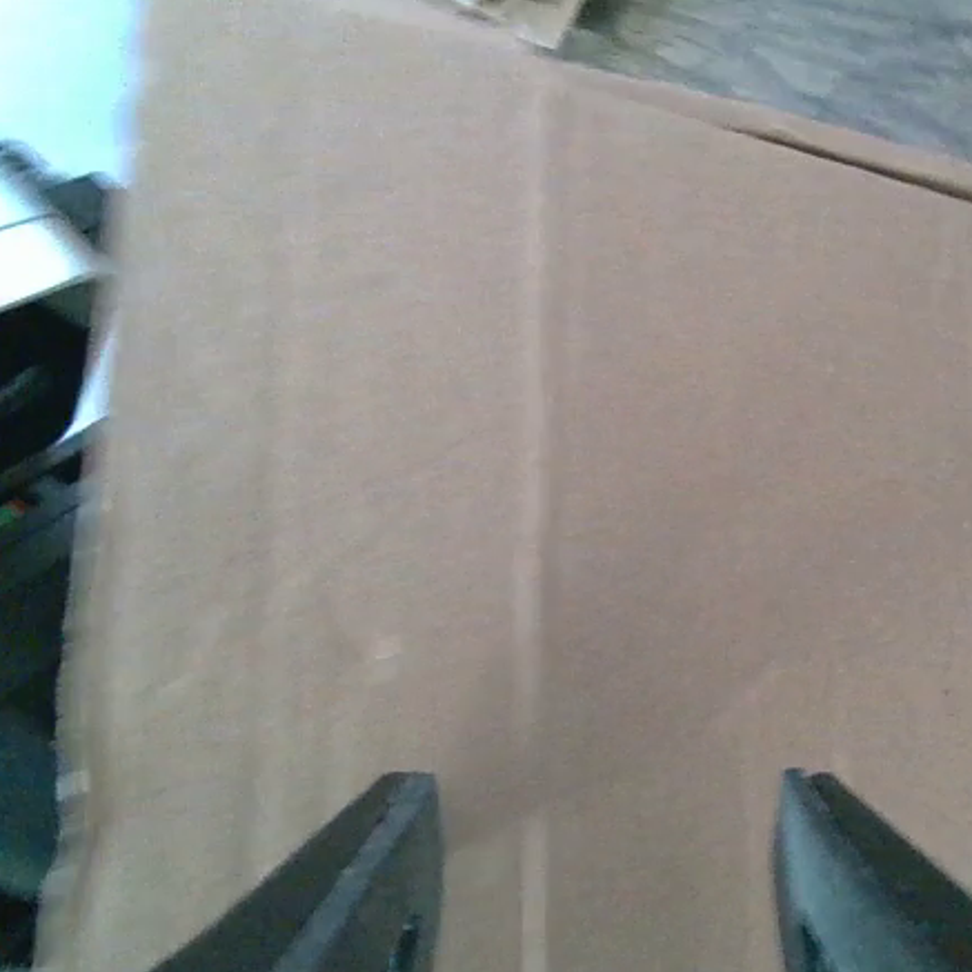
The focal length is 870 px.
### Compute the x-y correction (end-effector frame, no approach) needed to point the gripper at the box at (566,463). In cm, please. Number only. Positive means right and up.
-0.6, 2.8

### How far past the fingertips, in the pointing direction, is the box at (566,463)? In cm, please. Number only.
3.5

